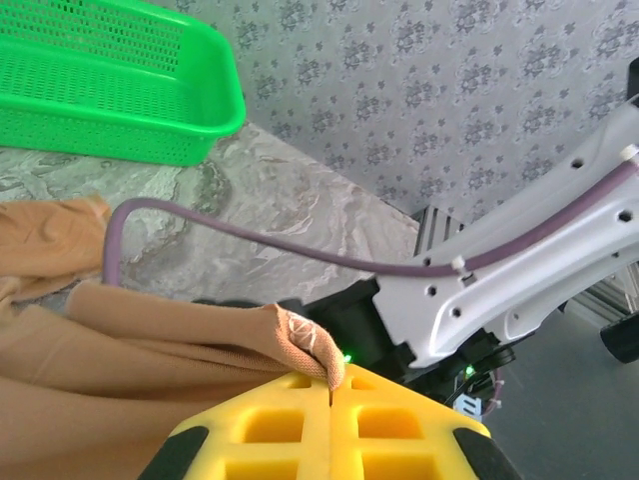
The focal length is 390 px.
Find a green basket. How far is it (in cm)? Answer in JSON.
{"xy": [116, 79], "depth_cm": 57.9}
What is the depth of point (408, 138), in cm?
67.0
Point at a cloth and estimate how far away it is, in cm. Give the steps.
Pixel: (52, 240)
Edge pixels: (51, 201), (58, 289)
Span in pixels = √((58 − 51)² + (289 − 201)²) = 88 px
Real span ≈ 8.7 cm
Depth = focal length × real span ÷ span in pixels = 390 × 8.7 ÷ 88 = 38.6 cm
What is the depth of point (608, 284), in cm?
85.2
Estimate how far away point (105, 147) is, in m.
0.47
